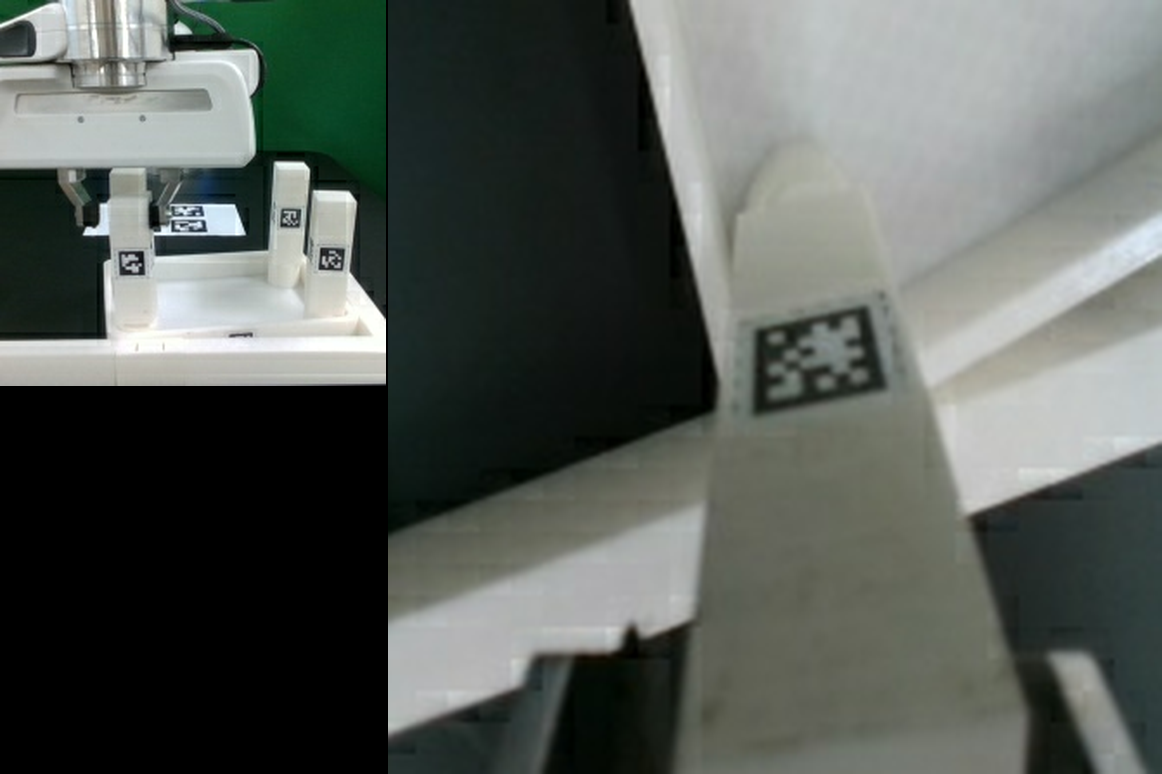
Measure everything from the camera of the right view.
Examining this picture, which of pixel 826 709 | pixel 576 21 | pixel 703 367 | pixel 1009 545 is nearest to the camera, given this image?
pixel 826 709

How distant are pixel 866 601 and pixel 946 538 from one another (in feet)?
0.037

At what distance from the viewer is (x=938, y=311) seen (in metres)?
0.176

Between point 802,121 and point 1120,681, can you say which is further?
point 1120,681

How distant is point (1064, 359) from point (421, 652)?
181 millimetres

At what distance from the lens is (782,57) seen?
17.0 centimetres

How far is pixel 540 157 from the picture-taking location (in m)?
0.174

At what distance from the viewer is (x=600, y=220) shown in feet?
0.589

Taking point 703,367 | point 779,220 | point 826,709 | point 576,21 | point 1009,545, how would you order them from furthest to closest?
point 1009,545 → point 703,367 → point 576,21 → point 779,220 → point 826,709

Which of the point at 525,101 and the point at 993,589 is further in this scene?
the point at 993,589

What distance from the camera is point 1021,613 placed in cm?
22.5

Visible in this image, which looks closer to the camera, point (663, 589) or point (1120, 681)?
point (663, 589)

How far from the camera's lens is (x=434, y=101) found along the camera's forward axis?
16.9cm

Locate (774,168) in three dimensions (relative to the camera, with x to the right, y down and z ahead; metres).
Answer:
(0.000, -0.034, 0.171)

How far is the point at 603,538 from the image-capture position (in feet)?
0.567

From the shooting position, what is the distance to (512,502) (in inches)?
7.64

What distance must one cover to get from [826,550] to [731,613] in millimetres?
13

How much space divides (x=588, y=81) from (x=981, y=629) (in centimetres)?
14.0

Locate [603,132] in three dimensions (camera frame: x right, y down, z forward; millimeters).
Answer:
(-48, -40, 174)

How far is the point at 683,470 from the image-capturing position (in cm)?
18.3

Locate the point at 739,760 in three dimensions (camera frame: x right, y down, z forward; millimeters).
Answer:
(-4, 21, 63)
